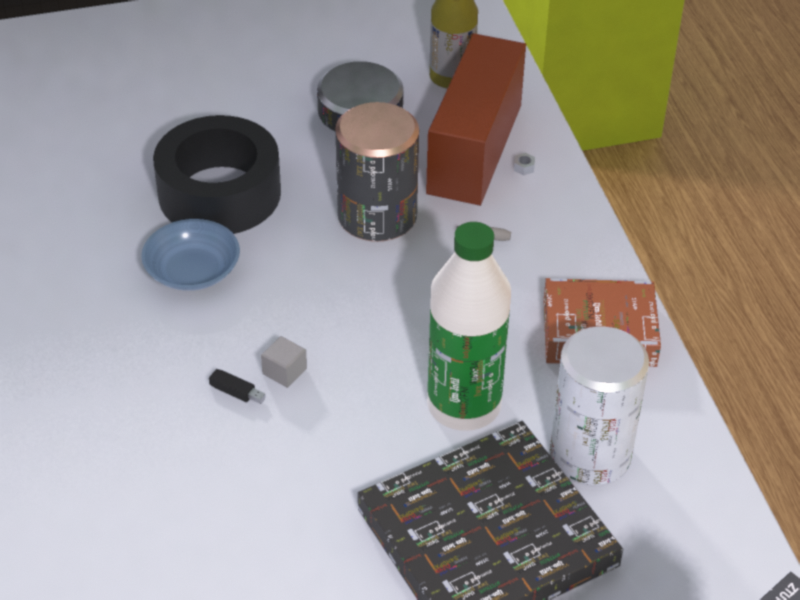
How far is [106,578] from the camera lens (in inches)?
47.05

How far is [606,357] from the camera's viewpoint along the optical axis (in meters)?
1.192

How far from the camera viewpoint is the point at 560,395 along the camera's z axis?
47.77 inches

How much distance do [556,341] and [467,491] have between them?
17.4 centimetres

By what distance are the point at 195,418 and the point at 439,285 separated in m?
0.245

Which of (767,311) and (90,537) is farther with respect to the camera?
(767,311)

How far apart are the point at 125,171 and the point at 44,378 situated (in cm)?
26.6

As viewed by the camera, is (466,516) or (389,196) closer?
(466,516)

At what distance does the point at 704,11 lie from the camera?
305.2cm

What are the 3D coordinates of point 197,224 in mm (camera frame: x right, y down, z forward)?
(-184, -69, 1438)

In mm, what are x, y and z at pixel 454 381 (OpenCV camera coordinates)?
(43, 65, 1257)

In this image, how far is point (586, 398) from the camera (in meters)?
1.185

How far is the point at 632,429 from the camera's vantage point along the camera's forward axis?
4.015ft

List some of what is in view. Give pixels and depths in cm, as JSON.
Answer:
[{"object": "box", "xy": [489, 523], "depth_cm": 120.4}]

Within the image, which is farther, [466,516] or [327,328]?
[327,328]

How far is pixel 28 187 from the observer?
1499 mm

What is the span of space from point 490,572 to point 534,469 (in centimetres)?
10.4

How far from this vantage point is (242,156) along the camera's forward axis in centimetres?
150.5
